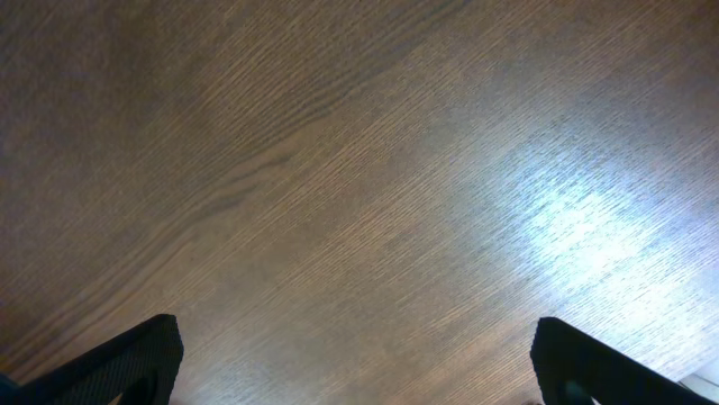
(1) the depth at point (363, 179)? [meters]
Solution: The camera is 0.273 meters from point (363, 179).
(2) Camera-to-point (97, 298) range? [meters]
Solution: Close to 0.297 meters.
(3) In terms of depth, which comes first from the camera: point (575, 37) or point (475, 264)?
Solution: Point (575, 37).
(4) What depth would a depth sensor at the camera report for point (461, 183)? [meters]
Solution: Roughly 0.275 meters from the viewpoint.
(5) What depth would a depth sensor at the camera report for point (379, 106)? [meters]
Solution: 0.258 meters from the camera.
(6) How far into the scene is point (316, 284), counting from the camera? [meters]
Solution: I'd estimate 0.296 meters.
